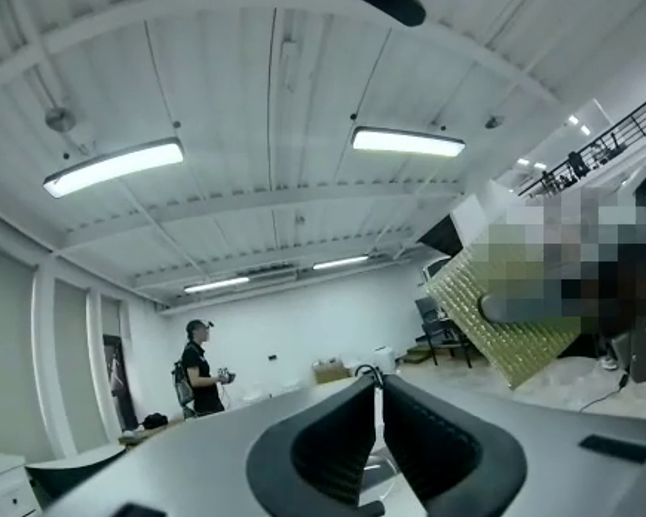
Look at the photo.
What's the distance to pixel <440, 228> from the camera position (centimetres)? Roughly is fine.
434 centimetres

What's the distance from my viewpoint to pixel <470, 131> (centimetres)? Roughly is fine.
205 centimetres

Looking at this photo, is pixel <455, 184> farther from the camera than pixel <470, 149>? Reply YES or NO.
YES

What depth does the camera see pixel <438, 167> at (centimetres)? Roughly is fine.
264 centimetres

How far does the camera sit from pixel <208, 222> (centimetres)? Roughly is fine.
285 centimetres

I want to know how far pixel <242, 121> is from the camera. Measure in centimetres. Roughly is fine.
165 centimetres

